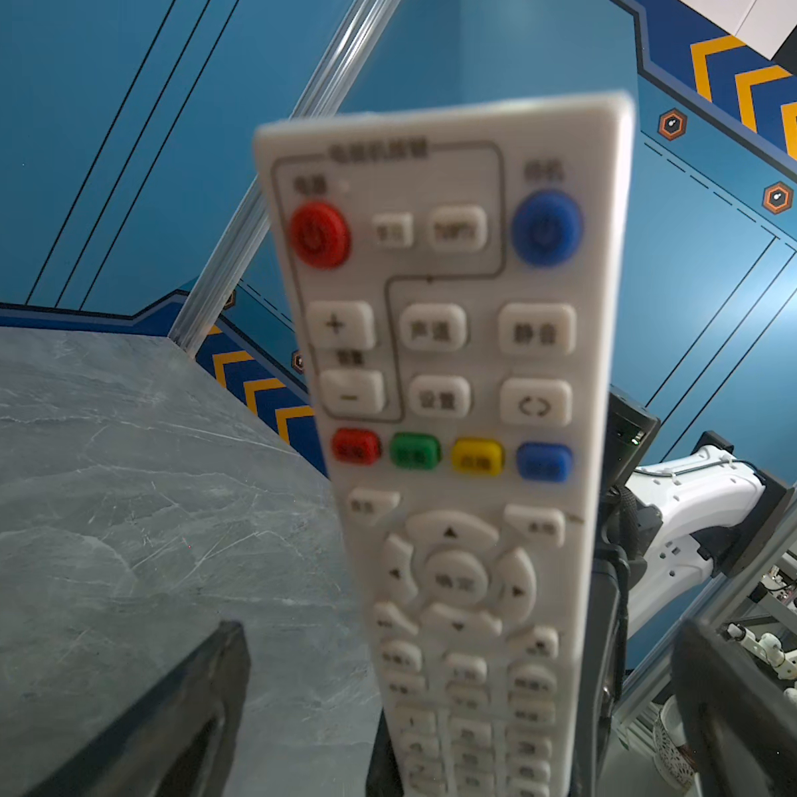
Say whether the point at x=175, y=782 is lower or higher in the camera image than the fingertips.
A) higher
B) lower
B
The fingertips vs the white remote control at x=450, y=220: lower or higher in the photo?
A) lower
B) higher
A
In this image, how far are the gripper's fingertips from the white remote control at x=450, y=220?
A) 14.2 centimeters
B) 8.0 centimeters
B
